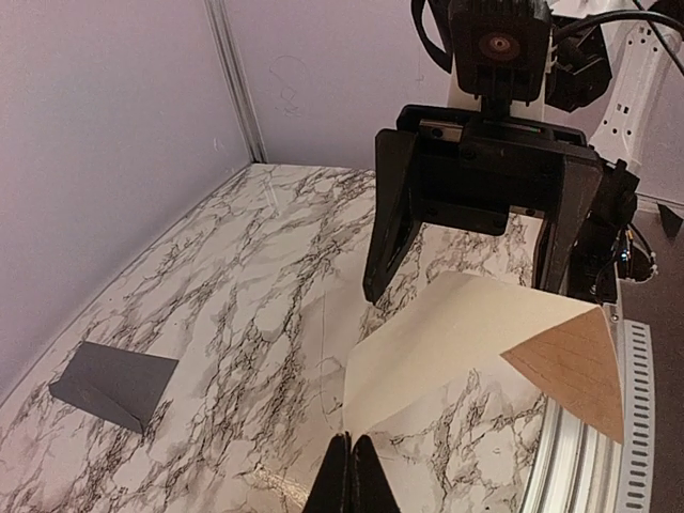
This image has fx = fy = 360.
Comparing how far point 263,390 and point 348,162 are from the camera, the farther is point 348,162.
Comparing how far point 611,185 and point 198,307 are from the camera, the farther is point 198,307.
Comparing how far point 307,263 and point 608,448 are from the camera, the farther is point 307,263.
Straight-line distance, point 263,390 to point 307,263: 209 millimeters.
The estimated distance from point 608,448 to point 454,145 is 310 millimeters.
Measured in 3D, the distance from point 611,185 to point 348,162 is 584 millimeters.
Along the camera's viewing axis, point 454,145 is 178 millimeters out.
